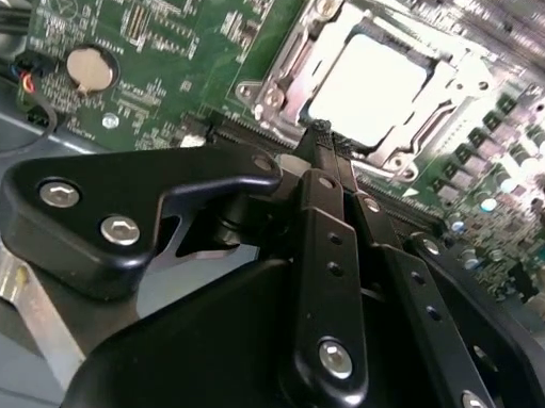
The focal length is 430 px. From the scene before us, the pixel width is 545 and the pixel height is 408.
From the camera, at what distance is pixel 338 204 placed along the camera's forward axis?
0.366ft

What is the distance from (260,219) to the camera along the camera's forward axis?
0.111 m

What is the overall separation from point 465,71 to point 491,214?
3.53 inches

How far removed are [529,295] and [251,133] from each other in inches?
7.19

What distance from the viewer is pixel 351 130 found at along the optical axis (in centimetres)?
19.6

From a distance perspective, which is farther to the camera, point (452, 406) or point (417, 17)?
point (417, 17)

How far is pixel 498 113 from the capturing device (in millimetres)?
194

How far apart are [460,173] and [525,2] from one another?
81 mm

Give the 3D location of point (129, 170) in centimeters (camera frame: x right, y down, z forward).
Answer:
(-2.9, -0.7, 8.7)

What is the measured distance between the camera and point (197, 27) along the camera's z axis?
0.588 ft

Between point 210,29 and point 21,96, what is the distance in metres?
0.100

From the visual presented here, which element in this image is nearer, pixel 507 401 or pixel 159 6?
pixel 507 401

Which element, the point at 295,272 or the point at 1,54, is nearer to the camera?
the point at 295,272

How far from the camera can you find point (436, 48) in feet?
0.576

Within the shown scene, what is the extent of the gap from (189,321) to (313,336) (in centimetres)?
1.9

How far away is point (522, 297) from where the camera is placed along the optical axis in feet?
0.794

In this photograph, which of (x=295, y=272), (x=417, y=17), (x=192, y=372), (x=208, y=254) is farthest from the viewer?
(x=417, y=17)

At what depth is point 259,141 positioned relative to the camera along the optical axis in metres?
0.209

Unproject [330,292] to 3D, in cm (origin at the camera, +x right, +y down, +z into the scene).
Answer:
(1.0, 1.6, 7.6)

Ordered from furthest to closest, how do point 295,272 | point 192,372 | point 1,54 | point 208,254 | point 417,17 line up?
point 1,54 > point 417,17 > point 208,254 > point 295,272 > point 192,372

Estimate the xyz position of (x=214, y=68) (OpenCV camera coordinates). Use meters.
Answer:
(-0.026, -0.061, 0.190)

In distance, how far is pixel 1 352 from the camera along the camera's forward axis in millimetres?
134

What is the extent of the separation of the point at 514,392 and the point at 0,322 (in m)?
0.101
